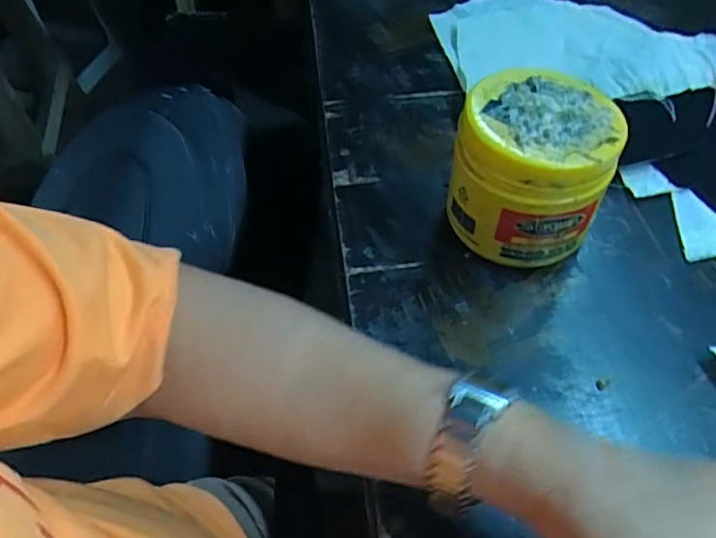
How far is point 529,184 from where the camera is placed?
315 mm

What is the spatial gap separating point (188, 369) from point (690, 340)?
288mm

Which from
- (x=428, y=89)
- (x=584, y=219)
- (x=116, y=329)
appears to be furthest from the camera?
(x=428, y=89)

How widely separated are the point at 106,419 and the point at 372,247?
0.636 ft

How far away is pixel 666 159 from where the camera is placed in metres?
0.419

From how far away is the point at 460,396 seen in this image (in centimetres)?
22.9

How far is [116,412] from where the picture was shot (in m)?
0.279

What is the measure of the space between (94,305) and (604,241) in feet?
1.038

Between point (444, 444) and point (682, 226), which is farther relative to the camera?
point (682, 226)

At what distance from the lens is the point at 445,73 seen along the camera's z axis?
493 mm

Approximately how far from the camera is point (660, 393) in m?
0.327

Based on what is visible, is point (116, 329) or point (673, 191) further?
point (673, 191)

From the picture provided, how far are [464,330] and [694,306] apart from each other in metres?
0.144

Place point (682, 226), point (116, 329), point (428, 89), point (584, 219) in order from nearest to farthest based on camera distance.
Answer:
1. point (116, 329)
2. point (584, 219)
3. point (682, 226)
4. point (428, 89)

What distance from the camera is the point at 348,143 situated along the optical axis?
456 millimetres

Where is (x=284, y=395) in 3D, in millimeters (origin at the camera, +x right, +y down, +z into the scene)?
(-32, 56, 256)

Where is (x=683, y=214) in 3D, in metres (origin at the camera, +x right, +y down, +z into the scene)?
(0.224, -0.038, 0.398)

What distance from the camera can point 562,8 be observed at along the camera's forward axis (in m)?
0.528

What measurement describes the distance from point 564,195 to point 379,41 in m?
0.283

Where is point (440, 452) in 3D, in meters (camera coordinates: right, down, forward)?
(0.032, 0.072, 0.227)

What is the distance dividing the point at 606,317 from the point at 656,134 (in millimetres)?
160

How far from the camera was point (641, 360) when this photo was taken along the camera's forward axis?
1.117 ft

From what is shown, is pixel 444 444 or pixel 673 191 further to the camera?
pixel 673 191
